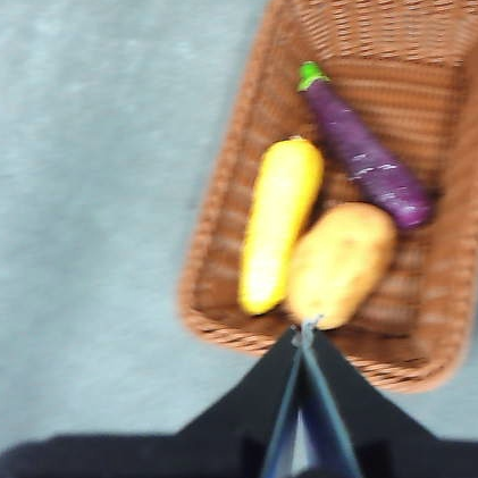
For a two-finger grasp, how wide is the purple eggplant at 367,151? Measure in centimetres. 3.2 cm.
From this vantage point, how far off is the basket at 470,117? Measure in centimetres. 38.4 cm.
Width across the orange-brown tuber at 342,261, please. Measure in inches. 2.3 in.
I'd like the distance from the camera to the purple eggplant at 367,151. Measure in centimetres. 36.3 cm.
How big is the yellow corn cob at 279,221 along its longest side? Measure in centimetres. 13.3 cm.
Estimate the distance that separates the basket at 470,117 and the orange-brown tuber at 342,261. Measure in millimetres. 155 mm.
